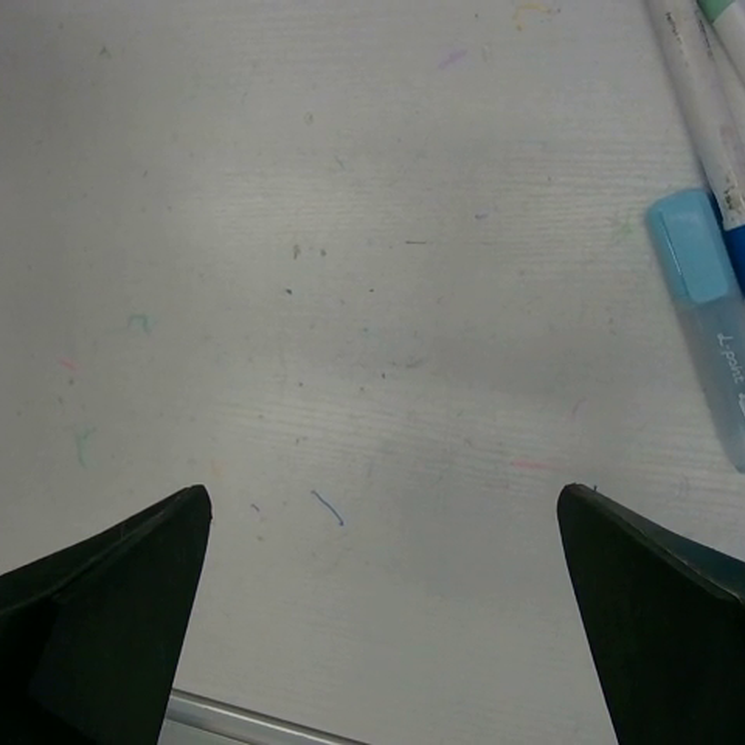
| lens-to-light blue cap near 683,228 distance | 24 cm |
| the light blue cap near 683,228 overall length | 4 cm |
